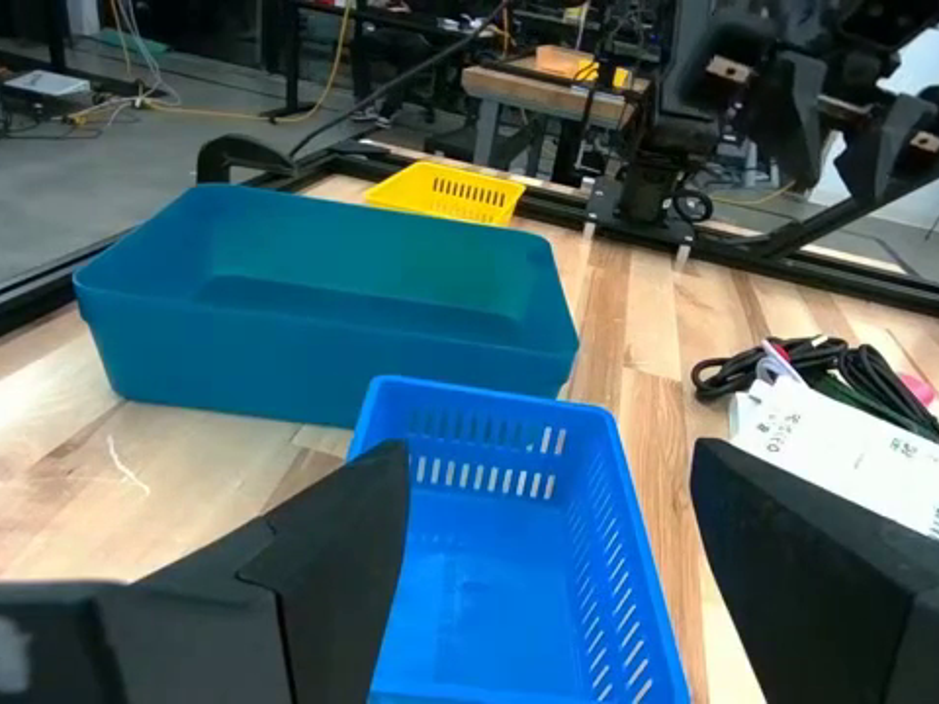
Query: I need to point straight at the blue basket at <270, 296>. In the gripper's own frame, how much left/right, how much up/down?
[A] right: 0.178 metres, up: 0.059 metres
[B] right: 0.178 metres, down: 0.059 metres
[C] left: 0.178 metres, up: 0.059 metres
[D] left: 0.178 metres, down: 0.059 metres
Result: [D] left: 0.178 metres, down: 0.059 metres
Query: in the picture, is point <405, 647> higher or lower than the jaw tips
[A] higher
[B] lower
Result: [B] lower
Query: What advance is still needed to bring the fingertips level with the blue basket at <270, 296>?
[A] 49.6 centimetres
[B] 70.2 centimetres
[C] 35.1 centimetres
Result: [C] 35.1 centimetres
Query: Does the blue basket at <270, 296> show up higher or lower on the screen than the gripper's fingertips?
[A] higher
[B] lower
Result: [A] higher
